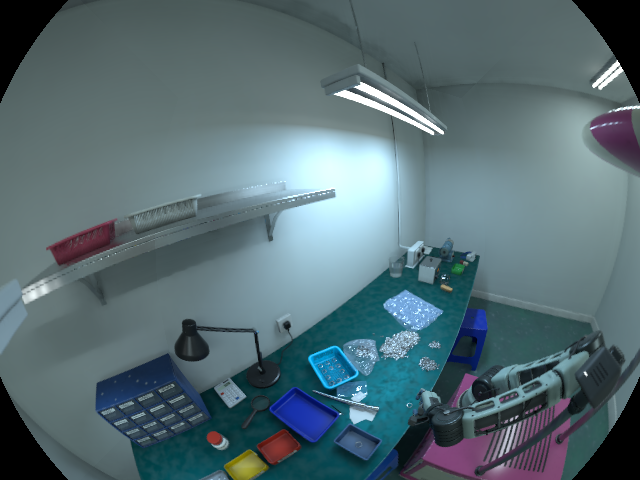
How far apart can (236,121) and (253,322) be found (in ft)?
2.925

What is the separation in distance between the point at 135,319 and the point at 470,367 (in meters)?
2.285

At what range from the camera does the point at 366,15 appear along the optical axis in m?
0.706

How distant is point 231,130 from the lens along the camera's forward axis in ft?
2.289

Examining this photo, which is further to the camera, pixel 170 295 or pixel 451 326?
pixel 451 326

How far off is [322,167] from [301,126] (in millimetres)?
248

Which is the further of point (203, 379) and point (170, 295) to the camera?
point (203, 379)

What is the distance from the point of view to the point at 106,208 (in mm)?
422

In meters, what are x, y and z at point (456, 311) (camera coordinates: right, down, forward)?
(0.846, 0.443, 1.056)

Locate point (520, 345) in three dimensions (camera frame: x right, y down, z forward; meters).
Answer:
(2.007, 1.056, 1.210)

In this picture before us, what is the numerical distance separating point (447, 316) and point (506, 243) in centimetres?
158.9

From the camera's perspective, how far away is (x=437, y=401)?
1.307 ft

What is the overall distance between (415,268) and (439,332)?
2.588ft

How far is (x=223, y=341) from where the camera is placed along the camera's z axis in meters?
0.803

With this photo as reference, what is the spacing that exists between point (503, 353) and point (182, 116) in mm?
2791

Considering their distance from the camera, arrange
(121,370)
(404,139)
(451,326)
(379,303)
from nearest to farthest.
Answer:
(121,370) → (451,326) → (379,303) → (404,139)

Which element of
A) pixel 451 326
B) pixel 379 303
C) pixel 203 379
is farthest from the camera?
pixel 379 303

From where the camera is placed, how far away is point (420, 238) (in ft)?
7.822

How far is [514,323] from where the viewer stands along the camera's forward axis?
4.914ft

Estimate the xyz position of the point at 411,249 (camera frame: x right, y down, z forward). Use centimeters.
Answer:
(78.7, 8.2, 168.7)

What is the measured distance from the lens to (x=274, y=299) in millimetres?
982

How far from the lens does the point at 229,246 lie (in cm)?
78.4
